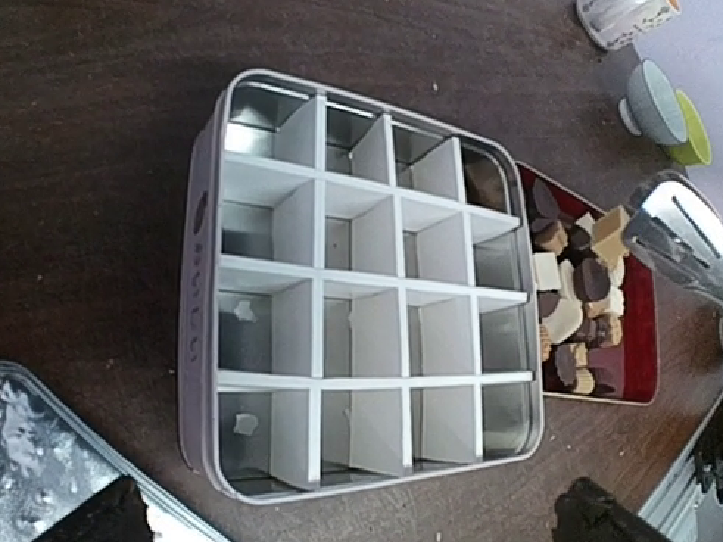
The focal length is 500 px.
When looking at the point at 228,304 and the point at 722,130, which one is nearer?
the point at 228,304

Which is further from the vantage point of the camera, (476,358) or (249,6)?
(249,6)

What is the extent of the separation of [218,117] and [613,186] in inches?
16.97

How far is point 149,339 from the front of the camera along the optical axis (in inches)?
8.30

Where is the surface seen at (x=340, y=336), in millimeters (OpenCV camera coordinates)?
(-11, 35, 261)

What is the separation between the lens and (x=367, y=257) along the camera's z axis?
0.844 ft

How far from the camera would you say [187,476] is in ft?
0.675

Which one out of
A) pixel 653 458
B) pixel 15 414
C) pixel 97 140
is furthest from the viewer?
pixel 653 458

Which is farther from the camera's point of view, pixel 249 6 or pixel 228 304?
pixel 249 6

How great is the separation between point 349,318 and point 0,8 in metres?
0.262

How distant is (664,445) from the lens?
1.444ft

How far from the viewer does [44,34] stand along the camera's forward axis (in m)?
0.205

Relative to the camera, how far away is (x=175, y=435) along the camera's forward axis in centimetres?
20.7

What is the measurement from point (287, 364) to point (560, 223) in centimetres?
24.6

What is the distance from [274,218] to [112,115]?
101 millimetres

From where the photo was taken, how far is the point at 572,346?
34.9cm

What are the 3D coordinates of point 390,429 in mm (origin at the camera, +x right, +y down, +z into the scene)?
(14, 73, 221)

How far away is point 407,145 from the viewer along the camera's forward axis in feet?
0.914

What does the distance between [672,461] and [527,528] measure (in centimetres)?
26.1

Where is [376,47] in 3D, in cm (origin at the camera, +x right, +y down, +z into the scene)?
(1.1, -15.8, 32.9)

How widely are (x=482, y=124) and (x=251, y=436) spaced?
28.6 cm

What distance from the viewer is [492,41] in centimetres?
41.3

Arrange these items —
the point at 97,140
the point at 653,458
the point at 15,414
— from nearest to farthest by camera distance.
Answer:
1. the point at 15,414
2. the point at 97,140
3. the point at 653,458
